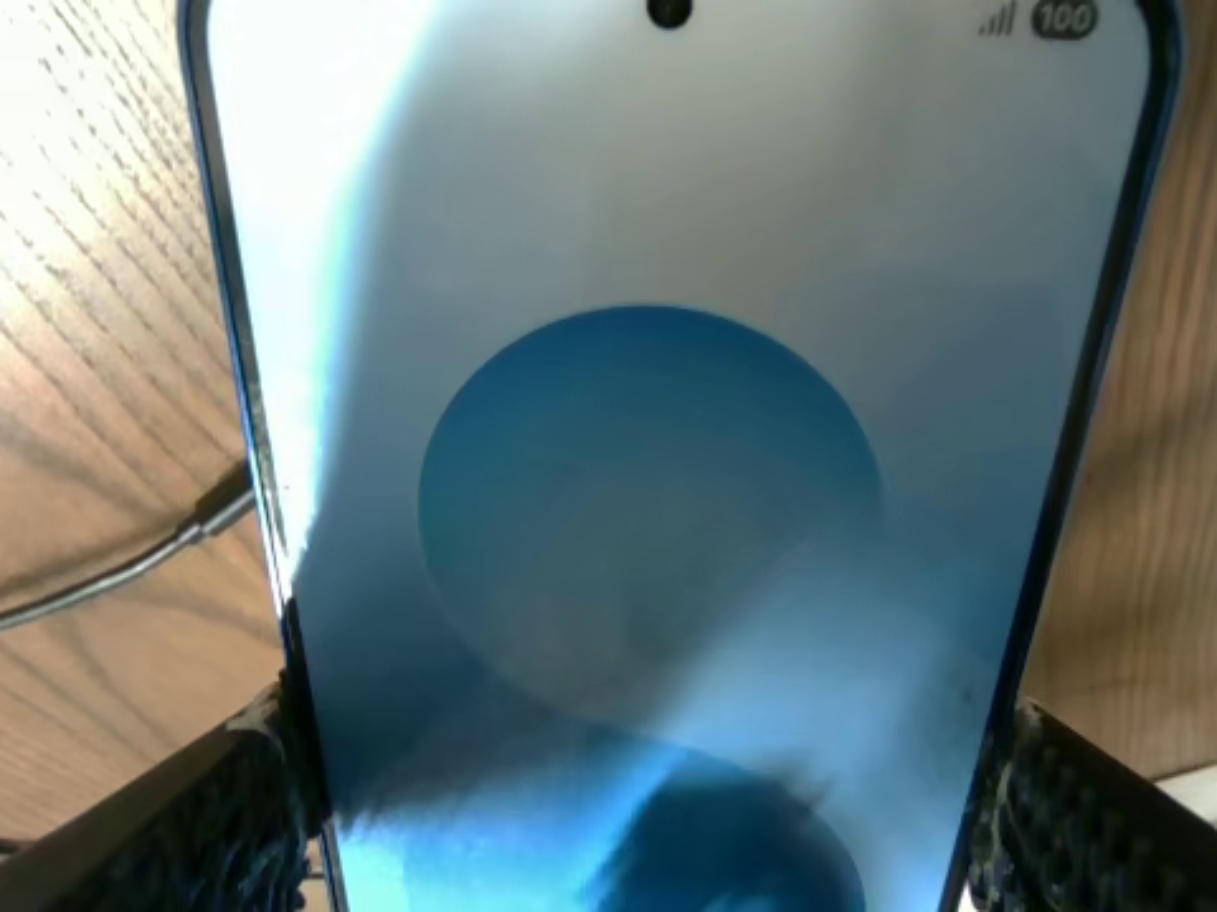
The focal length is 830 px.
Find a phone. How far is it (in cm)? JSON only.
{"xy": [678, 254], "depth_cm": 6.9}
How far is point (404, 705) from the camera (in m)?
0.088
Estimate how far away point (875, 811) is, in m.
0.092
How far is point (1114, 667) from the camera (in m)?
0.339
